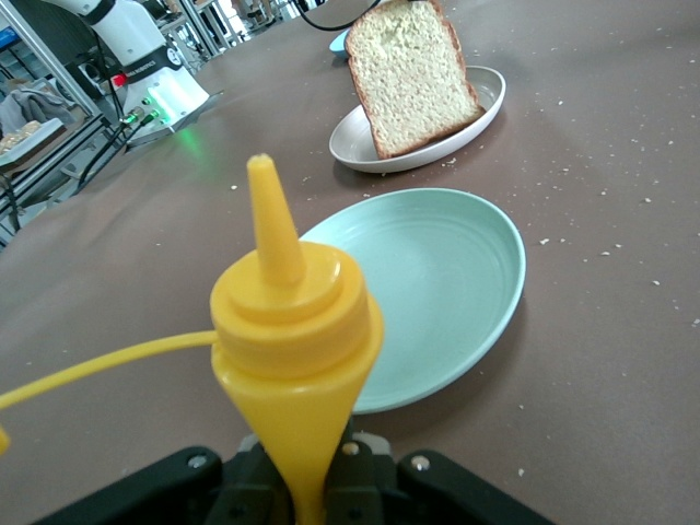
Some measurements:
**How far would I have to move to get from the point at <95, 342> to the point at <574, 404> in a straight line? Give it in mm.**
433

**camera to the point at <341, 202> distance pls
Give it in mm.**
437

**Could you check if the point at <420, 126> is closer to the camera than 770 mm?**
yes

